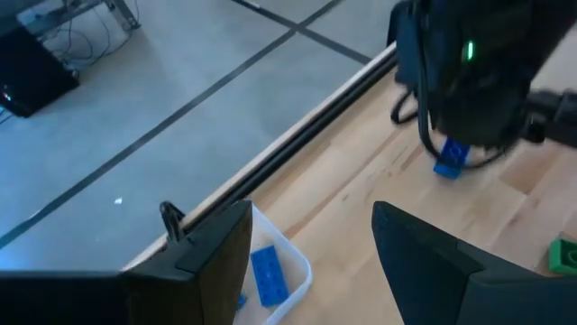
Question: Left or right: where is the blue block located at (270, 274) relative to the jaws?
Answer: I'm going with left.

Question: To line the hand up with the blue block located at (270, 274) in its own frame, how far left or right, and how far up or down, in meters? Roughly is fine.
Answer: It's 0.04 meters to the left and 0.19 meters down.

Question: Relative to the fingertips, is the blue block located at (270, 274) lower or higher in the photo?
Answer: In the photo, the blue block located at (270, 274) appears lower than the fingertips.

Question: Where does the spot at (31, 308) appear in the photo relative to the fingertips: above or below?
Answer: The spot at (31, 308) appears below the fingertips in the photo.

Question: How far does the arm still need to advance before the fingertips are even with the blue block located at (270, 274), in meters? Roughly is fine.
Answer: Roughly 0.19 meters.

